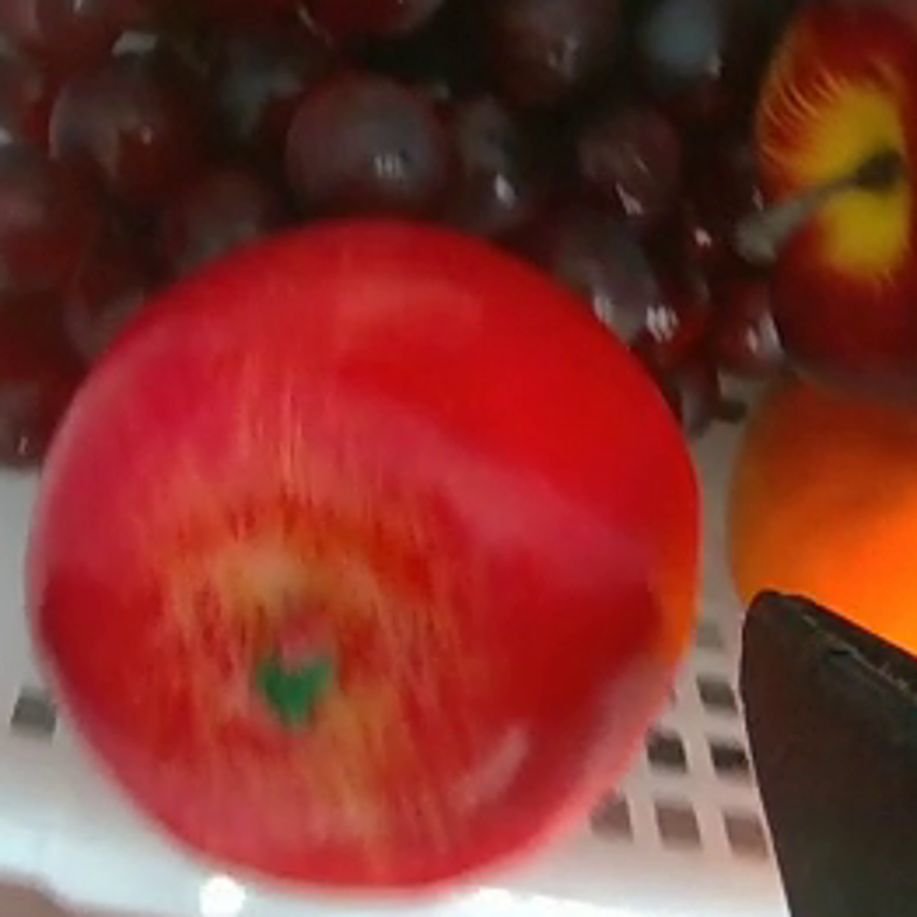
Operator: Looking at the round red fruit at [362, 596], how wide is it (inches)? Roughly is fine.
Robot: Around 3 inches, I'd say.
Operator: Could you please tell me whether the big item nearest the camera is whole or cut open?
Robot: It is whole.
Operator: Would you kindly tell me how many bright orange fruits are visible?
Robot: There is one bright orange fruit visible.
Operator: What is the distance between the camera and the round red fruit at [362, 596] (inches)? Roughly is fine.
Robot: Around 5 inches.
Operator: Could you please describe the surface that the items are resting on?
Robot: They are resting on a white plastic surface with small square holes.
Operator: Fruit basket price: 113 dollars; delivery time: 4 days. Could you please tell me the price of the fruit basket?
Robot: 113 dollars
